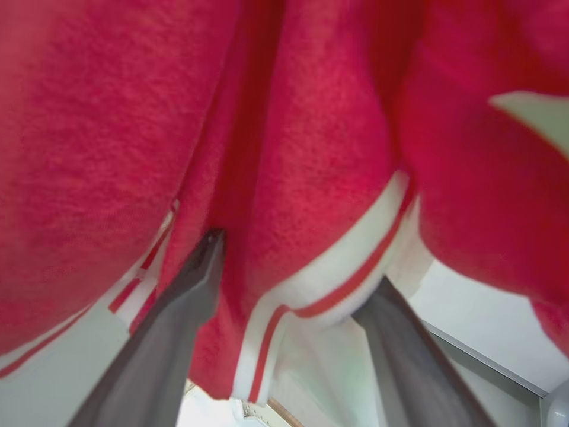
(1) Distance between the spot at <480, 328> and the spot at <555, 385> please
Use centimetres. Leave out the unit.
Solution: 18
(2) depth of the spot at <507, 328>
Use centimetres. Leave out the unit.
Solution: 61
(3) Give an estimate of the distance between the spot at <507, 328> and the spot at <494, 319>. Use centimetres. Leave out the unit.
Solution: 3
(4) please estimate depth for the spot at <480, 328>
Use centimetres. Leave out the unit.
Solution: 65
